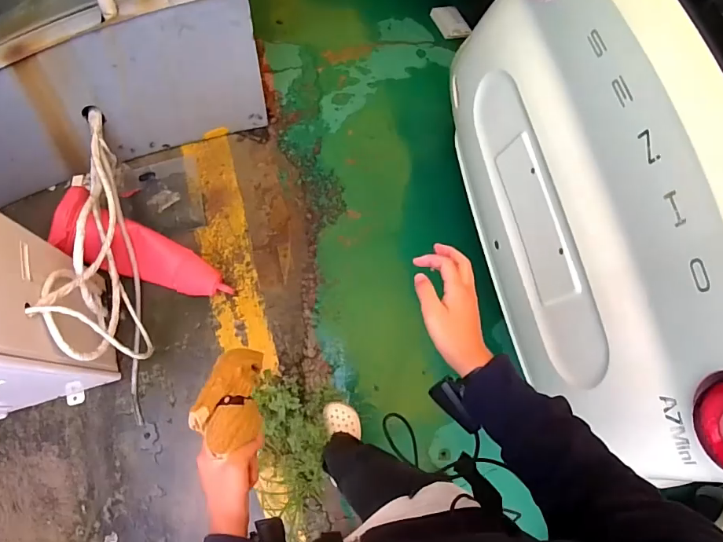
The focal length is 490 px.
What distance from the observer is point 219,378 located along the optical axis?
1.584 ft

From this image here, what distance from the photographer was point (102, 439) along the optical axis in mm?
1278

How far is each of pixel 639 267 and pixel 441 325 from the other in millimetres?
423

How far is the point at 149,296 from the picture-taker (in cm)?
140.7

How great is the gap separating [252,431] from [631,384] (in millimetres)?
660

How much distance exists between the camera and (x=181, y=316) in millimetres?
1407

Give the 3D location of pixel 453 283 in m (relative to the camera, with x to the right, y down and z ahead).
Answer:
(0.101, 0.012, 0.528)

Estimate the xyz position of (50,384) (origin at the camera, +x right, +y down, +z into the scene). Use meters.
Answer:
(-0.972, 0.311, 1.251)

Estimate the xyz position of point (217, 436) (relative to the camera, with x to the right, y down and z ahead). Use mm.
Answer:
(-149, 166, 459)

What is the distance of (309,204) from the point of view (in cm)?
152.5

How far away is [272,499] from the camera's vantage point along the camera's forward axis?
1.211 metres

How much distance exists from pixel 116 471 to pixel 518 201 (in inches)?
53.04

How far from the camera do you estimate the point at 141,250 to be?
4.429ft

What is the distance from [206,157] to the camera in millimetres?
1543

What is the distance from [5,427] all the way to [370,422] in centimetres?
125.3

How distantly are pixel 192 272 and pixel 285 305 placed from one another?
30.0 centimetres

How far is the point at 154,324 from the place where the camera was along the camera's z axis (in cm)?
138.3

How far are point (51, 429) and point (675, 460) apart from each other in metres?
1.686
